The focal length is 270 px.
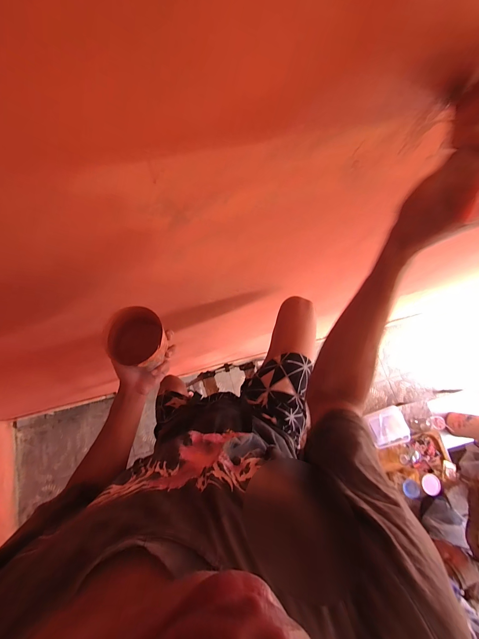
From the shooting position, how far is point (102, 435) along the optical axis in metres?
0.475

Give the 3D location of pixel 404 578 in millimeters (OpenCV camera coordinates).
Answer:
(115, 180, 188)

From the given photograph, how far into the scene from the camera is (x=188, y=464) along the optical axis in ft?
1.197

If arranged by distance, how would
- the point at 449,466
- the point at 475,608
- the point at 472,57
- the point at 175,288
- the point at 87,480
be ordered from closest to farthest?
the point at 472,57, the point at 87,480, the point at 175,288, the point at 475,608, the point at 449,466

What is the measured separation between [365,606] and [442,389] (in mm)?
2297

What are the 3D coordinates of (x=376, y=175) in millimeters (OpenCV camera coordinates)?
(220, -231, 434)

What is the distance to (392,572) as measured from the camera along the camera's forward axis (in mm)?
191

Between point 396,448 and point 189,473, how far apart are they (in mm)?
1623

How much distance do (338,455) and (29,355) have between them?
5.050 ft

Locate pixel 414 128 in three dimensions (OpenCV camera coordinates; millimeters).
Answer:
(228, -249, 353)

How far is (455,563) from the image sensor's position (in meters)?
1.215

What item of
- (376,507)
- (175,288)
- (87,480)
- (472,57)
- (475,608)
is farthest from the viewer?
(475,608)

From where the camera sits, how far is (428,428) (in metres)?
1.559

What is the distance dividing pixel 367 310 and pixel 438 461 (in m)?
1.711

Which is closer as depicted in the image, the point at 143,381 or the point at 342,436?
the point at 342,436

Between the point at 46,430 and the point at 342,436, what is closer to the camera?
the point at 342,436

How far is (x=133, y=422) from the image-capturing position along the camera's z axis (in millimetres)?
494

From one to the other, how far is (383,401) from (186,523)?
2.083 metres

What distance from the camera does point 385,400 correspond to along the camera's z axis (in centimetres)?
196.3

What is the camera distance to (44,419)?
1828mm

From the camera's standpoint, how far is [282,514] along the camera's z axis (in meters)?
0.241

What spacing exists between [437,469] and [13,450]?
8.471 feet
